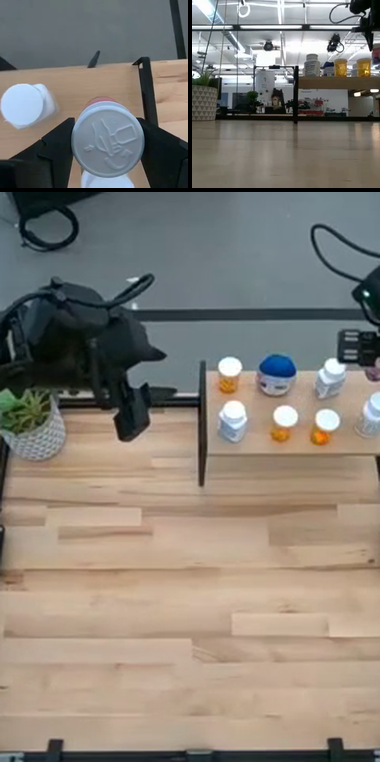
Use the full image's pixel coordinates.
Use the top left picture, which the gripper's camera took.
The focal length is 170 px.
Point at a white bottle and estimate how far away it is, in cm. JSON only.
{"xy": [24, 106], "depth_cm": 16.2}
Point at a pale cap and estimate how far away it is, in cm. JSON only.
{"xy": [106, 138], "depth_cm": 8.8}
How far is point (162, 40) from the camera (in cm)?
135.0
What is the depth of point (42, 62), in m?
1.242
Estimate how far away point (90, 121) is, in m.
0.088
